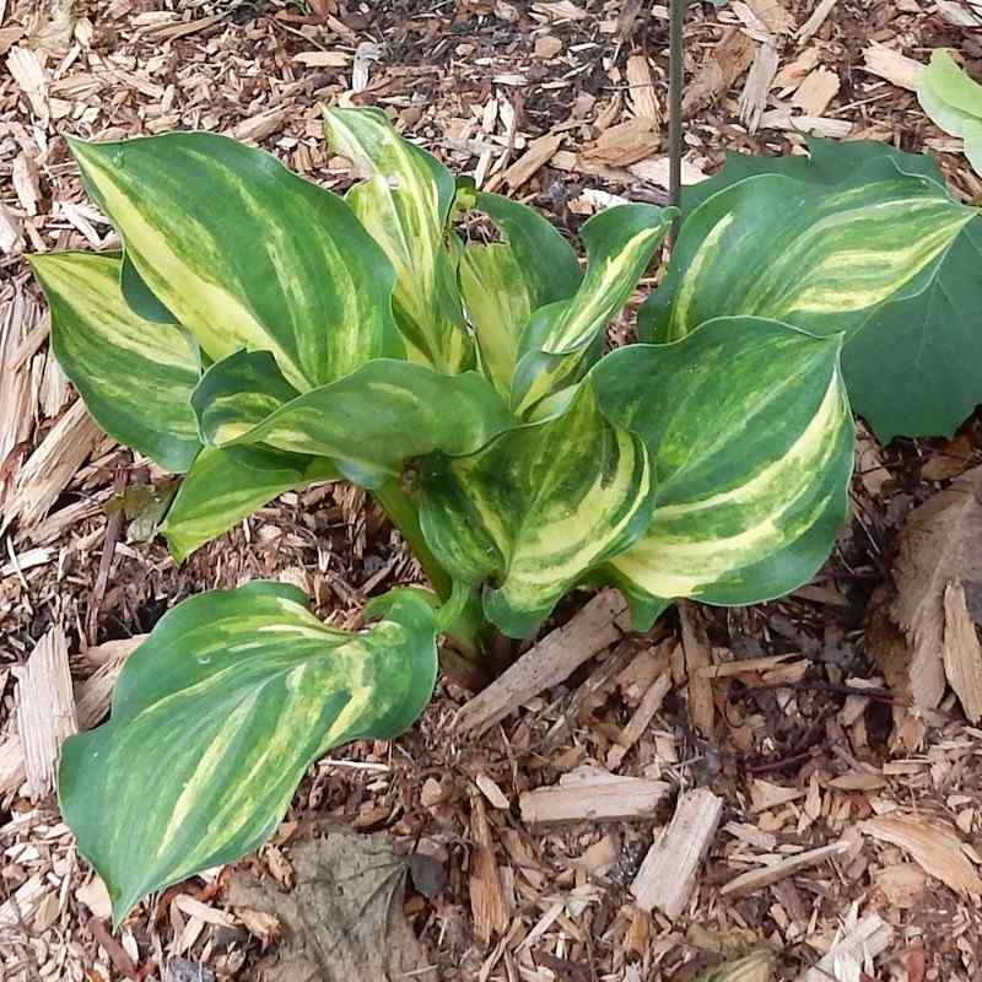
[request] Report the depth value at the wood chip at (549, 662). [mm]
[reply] 595
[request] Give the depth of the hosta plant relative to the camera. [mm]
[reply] 503
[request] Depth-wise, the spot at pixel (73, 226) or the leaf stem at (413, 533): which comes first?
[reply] leaf stem at (413, 533)
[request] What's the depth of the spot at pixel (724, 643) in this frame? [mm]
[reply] 603
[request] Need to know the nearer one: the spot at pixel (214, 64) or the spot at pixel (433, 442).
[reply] spot at pixel (433, 442)
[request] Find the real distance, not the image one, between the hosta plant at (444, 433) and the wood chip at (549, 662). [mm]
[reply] 119
